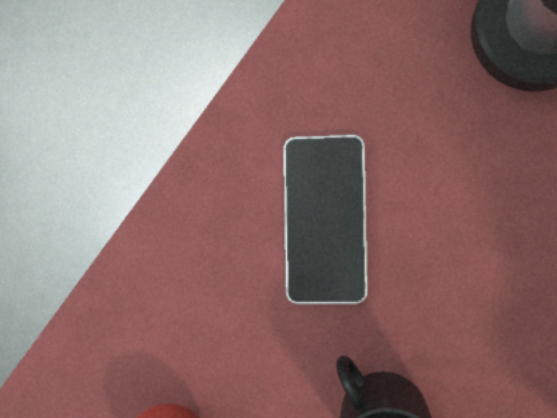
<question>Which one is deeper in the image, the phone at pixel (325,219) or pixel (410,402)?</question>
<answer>phone at pixel (325,219)</answer>
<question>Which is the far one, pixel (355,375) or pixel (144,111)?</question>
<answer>pixel (144,111)</answer>
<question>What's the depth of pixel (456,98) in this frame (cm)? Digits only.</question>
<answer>53.0</answer>
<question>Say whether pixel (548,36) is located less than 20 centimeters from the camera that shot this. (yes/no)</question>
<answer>No</answer>
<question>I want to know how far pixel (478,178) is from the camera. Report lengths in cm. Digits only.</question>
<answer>52.4</answer>
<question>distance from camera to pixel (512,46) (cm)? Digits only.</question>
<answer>49.1</answer>
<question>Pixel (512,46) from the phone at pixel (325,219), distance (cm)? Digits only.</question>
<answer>22.6</answer>
